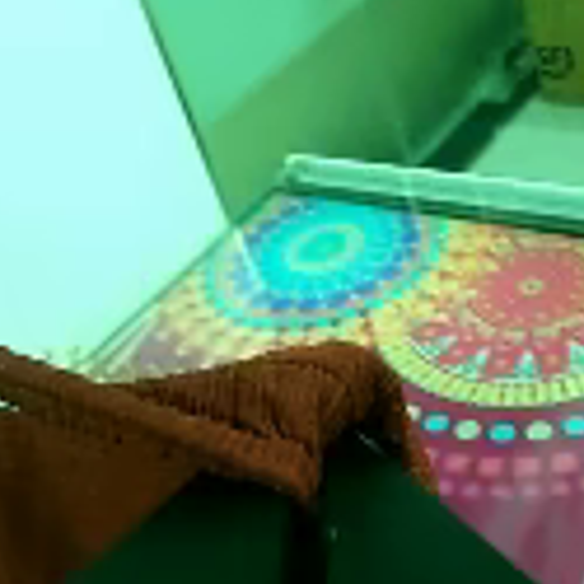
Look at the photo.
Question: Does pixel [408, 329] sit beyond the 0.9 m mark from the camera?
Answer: Yep

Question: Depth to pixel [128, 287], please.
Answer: In camera coordinates, pixel [128, 287] has a depth of 1.34 m.

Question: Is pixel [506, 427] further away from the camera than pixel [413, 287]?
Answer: Nope

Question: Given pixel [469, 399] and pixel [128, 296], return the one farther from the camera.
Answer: Of pixel [469, 399] and pixel [128, 296], the one farther from the camera is pixel [128, 296].

